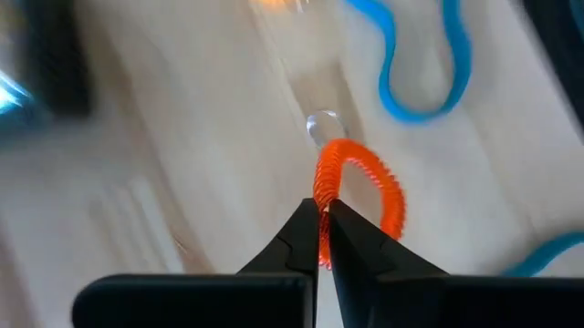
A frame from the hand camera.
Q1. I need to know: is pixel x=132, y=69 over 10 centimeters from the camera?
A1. Yes

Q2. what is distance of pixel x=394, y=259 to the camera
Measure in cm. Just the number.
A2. 6.4

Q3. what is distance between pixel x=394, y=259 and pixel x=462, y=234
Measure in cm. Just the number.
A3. 11.6

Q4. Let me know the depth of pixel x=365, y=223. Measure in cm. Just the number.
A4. 8.4

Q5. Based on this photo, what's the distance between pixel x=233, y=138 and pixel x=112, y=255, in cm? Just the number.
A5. 9.4

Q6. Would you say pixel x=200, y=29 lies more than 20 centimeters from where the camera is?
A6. No

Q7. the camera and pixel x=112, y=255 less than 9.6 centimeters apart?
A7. No

